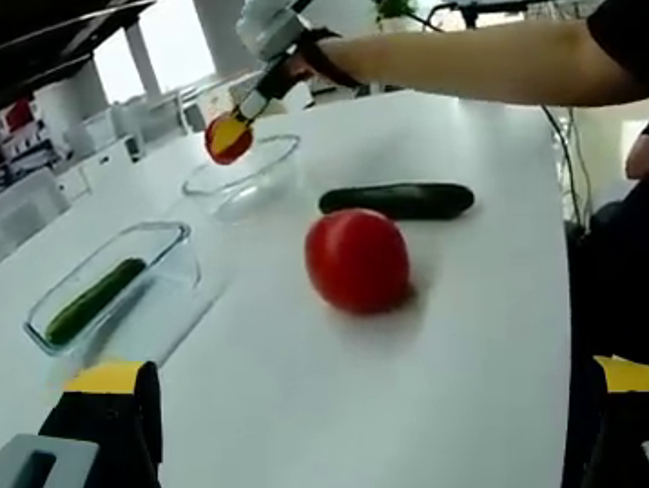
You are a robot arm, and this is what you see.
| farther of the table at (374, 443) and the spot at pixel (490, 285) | the spot at pixel (490, 285) |
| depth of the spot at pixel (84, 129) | 2.144 m |
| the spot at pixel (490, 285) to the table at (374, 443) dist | 0.134 m |
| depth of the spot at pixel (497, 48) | 0.309 m |
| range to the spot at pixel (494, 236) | 0.289 m |
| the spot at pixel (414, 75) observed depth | 0.359 m |
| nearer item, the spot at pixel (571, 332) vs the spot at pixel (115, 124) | the spot at pixel (571, 332) |
